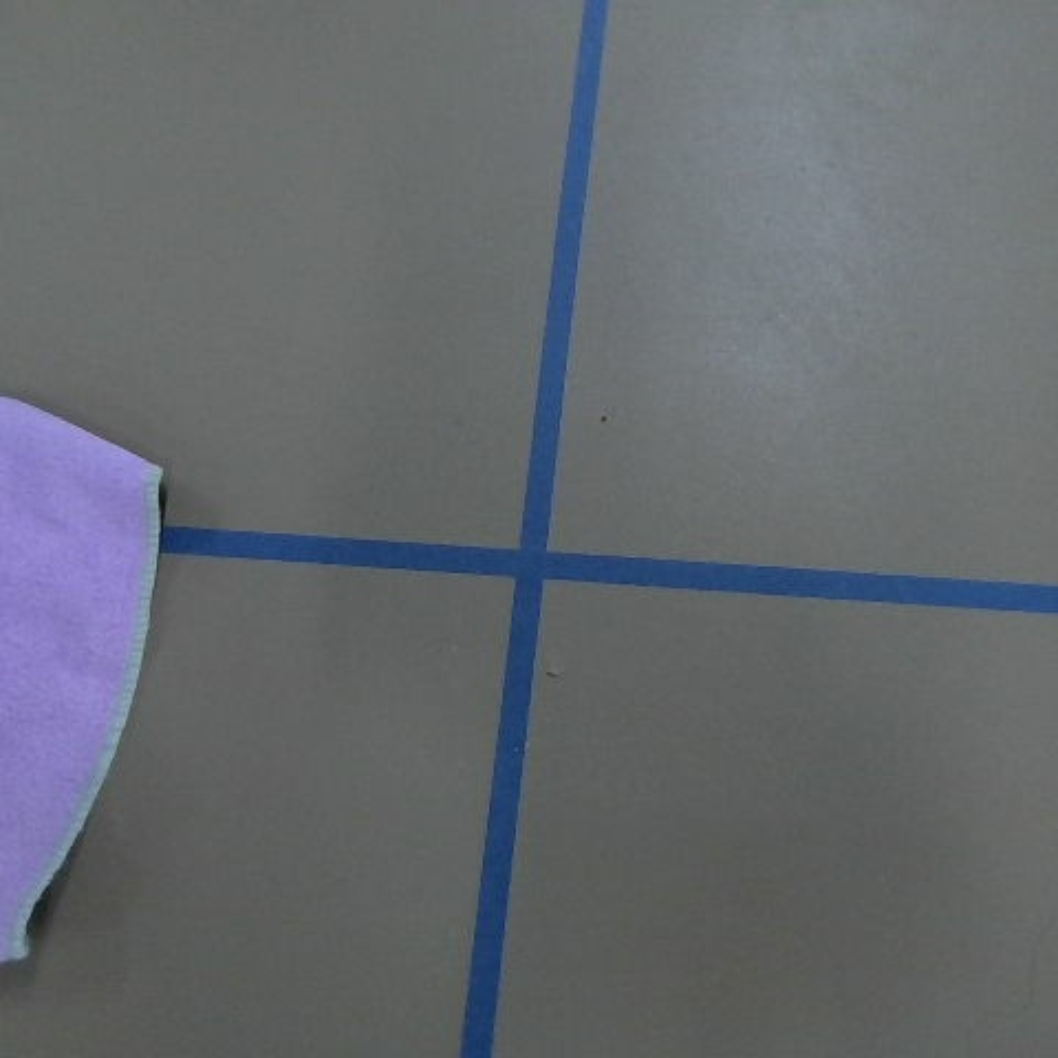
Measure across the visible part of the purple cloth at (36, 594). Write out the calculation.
True span ≈ 16.7 cm
Edges: (36, 411), (36, 900)
Span in the image = 900 − 411 = 489 px
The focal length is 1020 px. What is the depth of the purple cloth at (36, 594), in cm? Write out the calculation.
Distance from the camera = focal length × true span ÷ span in the image = 1020 × 16.7 ÷ 489 = 34.8 cm
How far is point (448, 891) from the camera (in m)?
0.33
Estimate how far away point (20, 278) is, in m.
0.40
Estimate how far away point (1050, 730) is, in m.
0.34
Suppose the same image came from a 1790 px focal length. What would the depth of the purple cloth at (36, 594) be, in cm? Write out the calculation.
Distance from the camera = focal length × true span ÷ span in the image = 1790 × 16.7 ÷ 489 = 61.1 cm
